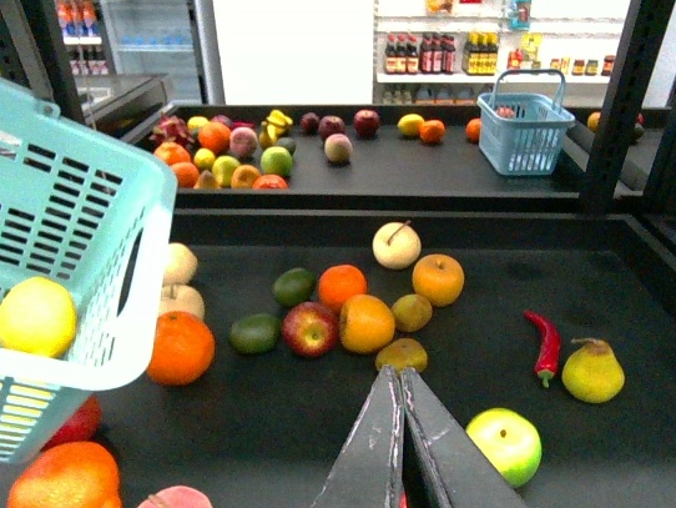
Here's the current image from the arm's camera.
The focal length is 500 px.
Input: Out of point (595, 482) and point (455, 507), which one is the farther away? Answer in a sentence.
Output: It would be point (595, 482).
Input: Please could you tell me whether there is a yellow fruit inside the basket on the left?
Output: Yes, a yellow fruit is visible inside it.
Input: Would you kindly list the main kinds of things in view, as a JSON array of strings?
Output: ["gripper", "pale green plastic basket", "light blue basket", "orange fruits", "dark green fruits", "red fruits", "yellow pear-shaped fruit", "green apple", "red chilli", "bottles", "shelves"]
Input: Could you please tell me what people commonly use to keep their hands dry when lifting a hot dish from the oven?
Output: Oven gloves, which mainly protect from heat.
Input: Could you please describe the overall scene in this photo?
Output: A gripper reaches over a dark display surface scattered with colourful fruit and a chilli. A pale green plastic basket stands at the left, and more fruit and a light blue basket sit on another dark surface behind. Farther back, bottles and other goods are lined up on white shelves.
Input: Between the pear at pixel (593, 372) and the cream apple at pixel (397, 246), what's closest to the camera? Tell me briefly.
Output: The pear, I think.
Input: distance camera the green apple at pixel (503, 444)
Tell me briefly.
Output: 51.1 cm.
